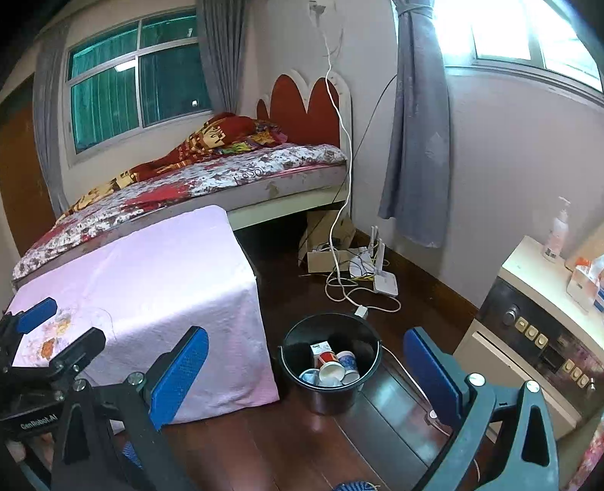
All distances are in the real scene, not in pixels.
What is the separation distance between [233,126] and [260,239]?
900mm

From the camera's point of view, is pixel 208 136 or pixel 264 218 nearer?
pixel 264 218

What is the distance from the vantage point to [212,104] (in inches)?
74.09

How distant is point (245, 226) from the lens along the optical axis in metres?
1.057

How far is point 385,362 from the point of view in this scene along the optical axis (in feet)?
2.275

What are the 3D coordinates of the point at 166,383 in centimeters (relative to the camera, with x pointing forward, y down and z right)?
(6.8, 5.2, -5.3)

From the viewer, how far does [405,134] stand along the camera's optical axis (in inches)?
27.21

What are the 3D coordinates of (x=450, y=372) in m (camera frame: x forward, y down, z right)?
(0.066, 0.047, 0.057)

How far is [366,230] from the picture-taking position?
4.229 feet

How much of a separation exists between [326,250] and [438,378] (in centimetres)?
106.8

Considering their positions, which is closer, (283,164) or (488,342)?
(488,342)

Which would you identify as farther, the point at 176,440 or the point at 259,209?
the point at 259,209

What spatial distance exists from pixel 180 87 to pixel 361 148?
1985 millimetres

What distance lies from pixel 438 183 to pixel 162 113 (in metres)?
2.412

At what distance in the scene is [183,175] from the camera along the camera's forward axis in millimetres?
1105

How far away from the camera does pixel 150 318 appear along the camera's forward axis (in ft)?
1.186

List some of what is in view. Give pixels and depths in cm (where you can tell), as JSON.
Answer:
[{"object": "table", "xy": [157, 288], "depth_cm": 43.2}, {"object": "bin", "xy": [326, 399], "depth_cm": 47.9}, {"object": "cabinet", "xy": [532, 341]}, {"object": "trash", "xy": [333, 368], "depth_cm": 54.1}, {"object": "pump bottle", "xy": [556, 234]}, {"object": "wooden floor", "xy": [303, 448], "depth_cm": 46.5}]

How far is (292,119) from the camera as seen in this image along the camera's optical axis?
1519mm
